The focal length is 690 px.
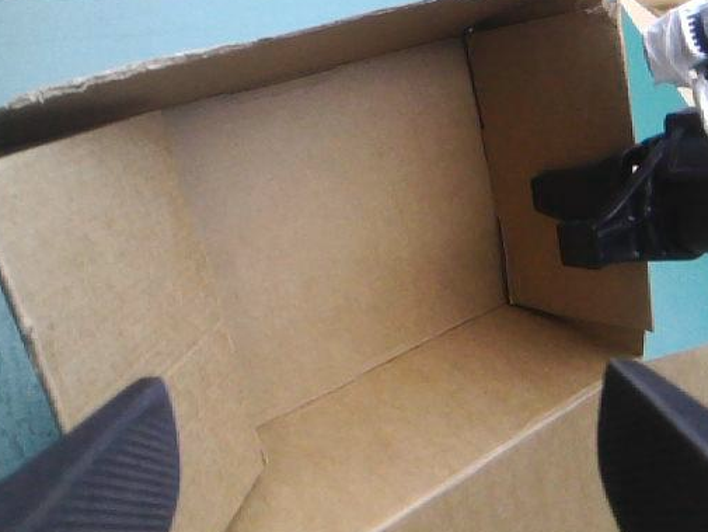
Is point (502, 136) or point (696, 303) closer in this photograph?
point (502, 136)

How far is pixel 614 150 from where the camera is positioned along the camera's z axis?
366mm

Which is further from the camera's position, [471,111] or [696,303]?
[696,303]

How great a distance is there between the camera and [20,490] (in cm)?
8.5

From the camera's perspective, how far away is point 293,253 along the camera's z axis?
407 mm

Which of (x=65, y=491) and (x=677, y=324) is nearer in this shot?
(x=65, y=491)

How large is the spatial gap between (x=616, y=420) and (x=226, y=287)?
11.78 inches

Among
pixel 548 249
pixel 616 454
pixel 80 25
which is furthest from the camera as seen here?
pixel 80 25

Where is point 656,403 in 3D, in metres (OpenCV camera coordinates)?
(0.043, 0.019, 0.098)

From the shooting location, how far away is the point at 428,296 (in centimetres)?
46.5

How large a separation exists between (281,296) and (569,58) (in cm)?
21.1

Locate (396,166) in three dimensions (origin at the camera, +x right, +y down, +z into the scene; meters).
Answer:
(0.027, -0.063, 0.435)

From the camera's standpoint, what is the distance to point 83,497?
89 mm

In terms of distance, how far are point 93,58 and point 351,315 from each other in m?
0.335

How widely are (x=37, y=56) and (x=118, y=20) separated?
7.9cm

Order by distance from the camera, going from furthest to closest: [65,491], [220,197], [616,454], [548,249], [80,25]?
[80,25] > [548,249] > [220,197] > [616,454] > [65,491]

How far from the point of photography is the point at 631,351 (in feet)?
1.296

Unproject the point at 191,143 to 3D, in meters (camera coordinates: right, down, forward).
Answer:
(-0.085, -0.064, 0.366)

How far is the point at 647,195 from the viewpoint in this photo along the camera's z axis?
1.103 feet

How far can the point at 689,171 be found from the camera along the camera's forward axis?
1.053 feet

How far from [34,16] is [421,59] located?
354 millimetres

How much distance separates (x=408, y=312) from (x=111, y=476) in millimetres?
368

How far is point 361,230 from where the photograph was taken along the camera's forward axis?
1.409 feet
